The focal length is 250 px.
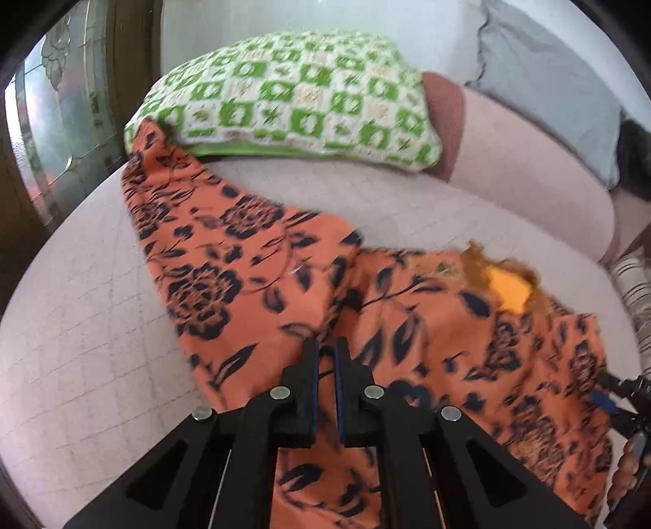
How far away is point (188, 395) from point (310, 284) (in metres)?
0.125

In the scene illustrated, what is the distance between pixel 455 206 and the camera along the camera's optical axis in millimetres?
385

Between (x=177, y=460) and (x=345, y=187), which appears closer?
(x=177, y=460)

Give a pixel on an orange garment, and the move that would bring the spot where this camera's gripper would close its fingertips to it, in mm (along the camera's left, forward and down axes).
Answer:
(252, 285), offset (57, 67, -29)

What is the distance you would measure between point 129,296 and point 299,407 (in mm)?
219

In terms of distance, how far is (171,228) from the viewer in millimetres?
238

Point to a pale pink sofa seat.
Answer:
(81,334)

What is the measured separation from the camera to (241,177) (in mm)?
328

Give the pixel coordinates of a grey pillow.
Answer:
(541,77)

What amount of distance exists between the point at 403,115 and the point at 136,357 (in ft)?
1.348

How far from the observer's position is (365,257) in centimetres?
22.3

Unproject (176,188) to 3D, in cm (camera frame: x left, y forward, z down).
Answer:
(19.6, 27.8, -12.0)

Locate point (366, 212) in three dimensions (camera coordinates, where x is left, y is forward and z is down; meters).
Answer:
(-0.056, 0.315, -0.086)

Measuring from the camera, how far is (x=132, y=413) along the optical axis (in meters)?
0.128

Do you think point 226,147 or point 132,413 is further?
point 226,147

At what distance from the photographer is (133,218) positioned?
24.1 centimetres

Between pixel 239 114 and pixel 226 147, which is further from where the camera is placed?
pixel 226 147

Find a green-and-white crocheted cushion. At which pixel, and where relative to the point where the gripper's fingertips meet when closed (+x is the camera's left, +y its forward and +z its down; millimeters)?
(285, 102), offset (48, 123, -254)

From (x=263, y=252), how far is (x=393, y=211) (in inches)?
7.77

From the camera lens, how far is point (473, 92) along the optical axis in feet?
1.314

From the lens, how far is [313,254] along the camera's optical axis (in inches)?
8.07
